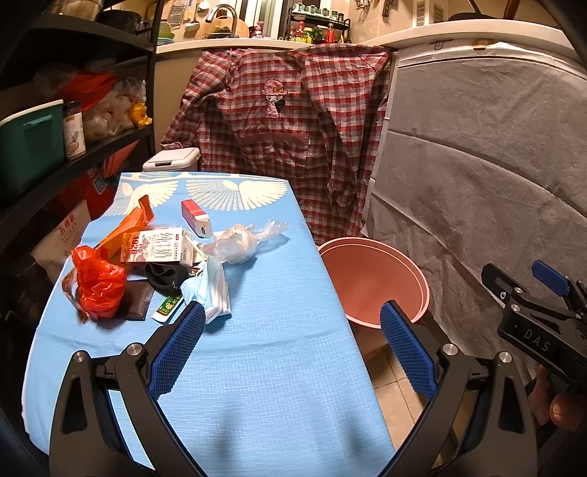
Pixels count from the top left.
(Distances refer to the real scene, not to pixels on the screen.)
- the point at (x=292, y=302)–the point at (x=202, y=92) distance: 847 millimeters
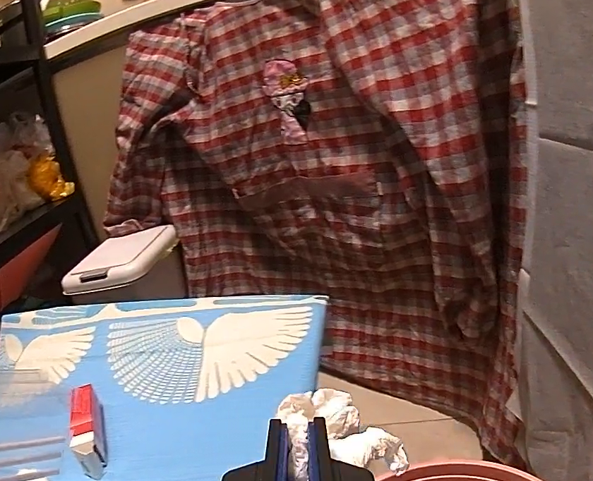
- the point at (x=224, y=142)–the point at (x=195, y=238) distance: 224 millimeters
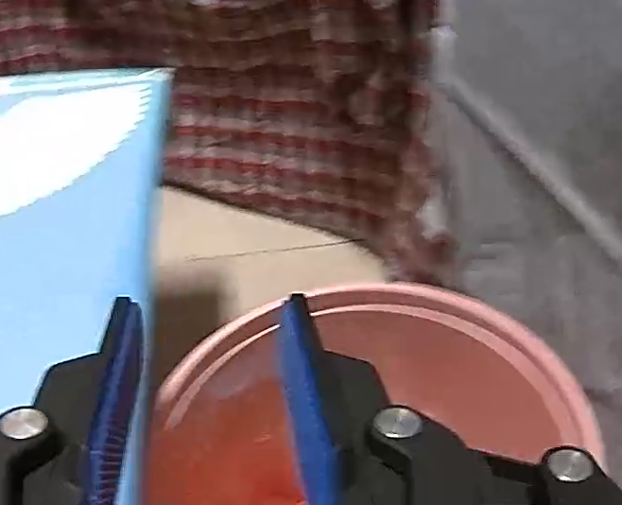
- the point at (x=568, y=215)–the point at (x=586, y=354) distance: 83 millimeters
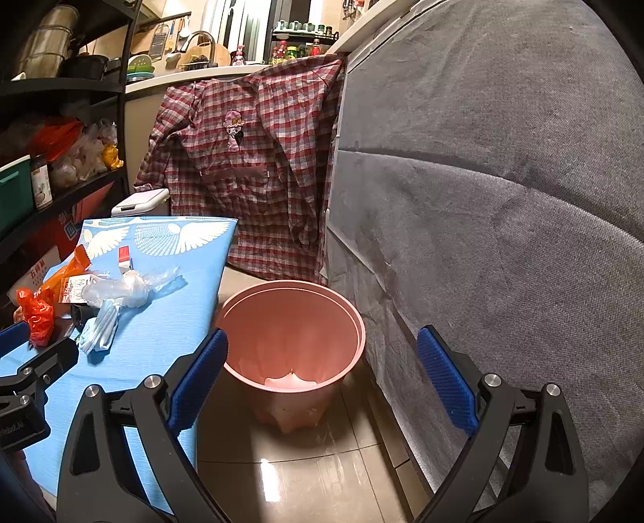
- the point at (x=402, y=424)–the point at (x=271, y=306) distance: 338 millimeters
